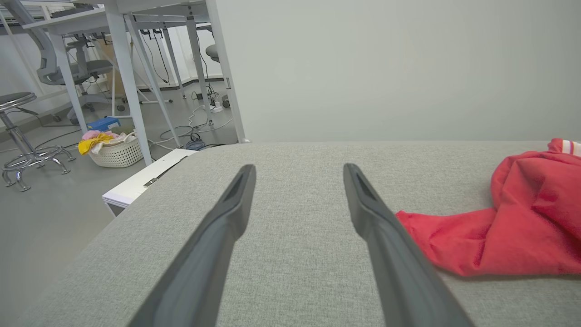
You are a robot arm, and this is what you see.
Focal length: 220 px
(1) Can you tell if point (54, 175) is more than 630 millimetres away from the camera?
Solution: yes
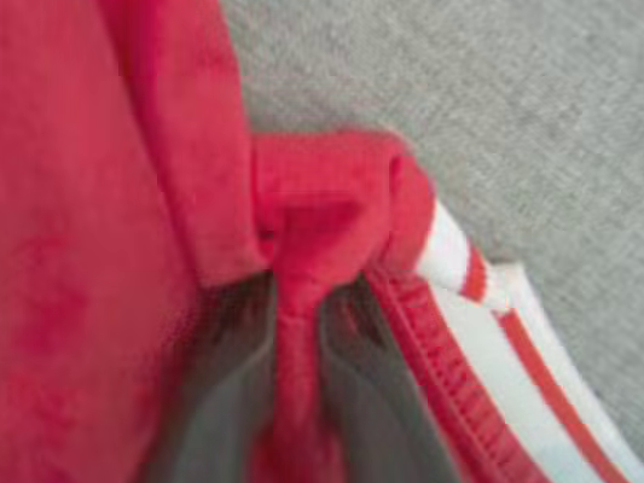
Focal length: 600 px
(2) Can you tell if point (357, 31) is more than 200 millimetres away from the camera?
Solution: no
